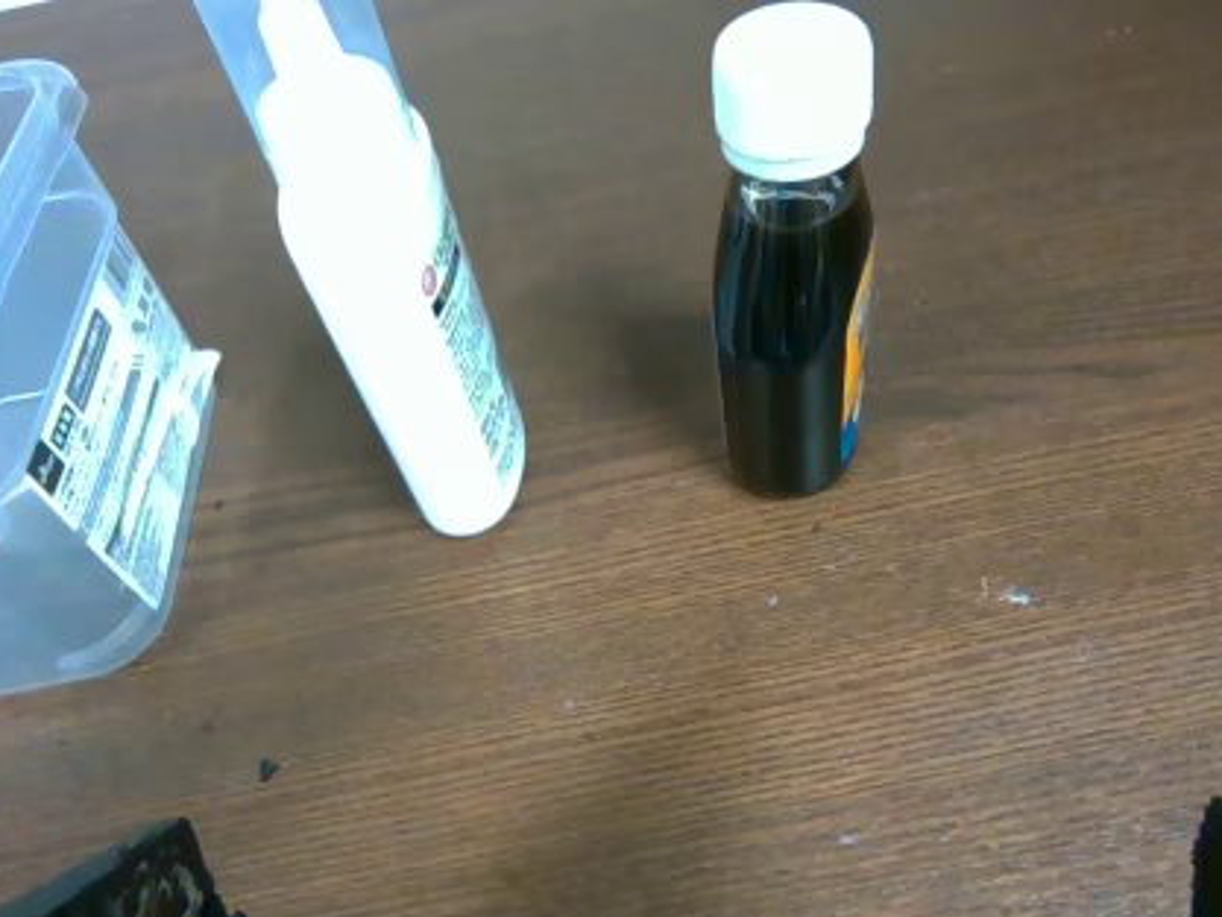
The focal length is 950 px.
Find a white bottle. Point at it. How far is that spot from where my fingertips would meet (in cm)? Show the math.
Where the fingertips would meet: at (660, 873), depth: about 9.5 cm
White bottle: at (367, 221), depth: about 18.4 cm
Ahead = object depth - fingertip depth = 18.4 - 9.5 = 8.9 cm
Right of the fingertips: about -5.7 cm
Down from the fingertips: about -9.3 cm
Straight-line distance = sqrt(ahead^2 + right^2 + down^2) = sqrt(8.9^2 + (-5.7)^2 + (-9.3)^2) = 14.1 cm
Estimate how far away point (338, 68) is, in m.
0.177
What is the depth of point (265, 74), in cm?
17.9
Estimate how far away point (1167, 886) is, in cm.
18.5
